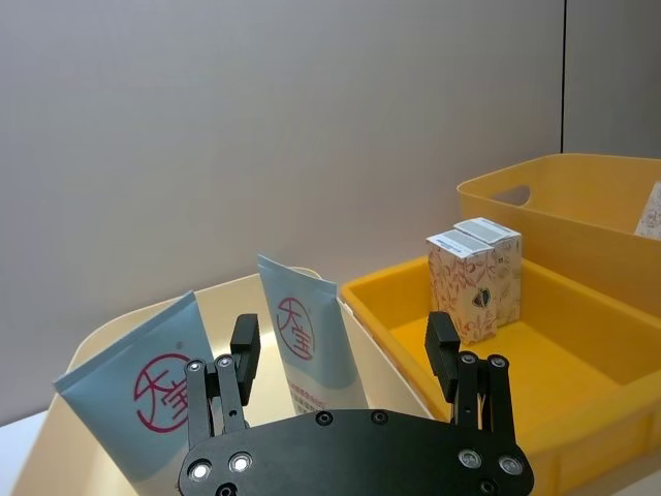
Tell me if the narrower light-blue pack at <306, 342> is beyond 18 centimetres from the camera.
Yes.
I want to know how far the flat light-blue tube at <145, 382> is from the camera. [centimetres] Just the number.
19.8
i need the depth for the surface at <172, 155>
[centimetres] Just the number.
41.1
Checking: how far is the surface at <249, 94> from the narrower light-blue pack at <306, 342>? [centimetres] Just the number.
29.1
